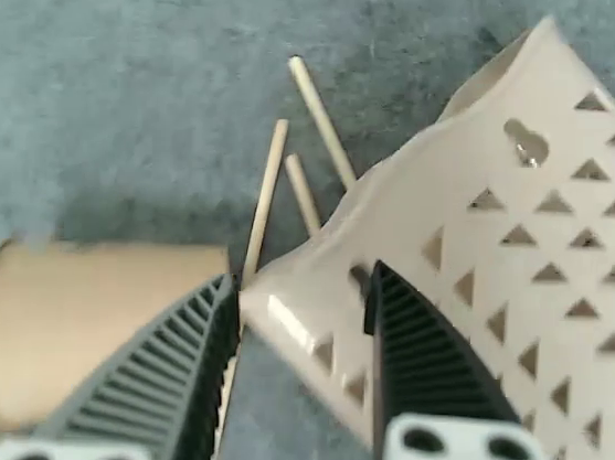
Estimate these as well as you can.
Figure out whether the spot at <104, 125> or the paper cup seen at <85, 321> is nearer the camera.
paper cup seen at <85, 321>

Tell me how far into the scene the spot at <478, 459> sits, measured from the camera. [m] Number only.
0.074

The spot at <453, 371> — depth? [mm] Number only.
95

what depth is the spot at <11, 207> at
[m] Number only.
0.237

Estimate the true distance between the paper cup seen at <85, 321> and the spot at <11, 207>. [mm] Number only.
102

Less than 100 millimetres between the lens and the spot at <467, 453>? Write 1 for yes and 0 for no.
1

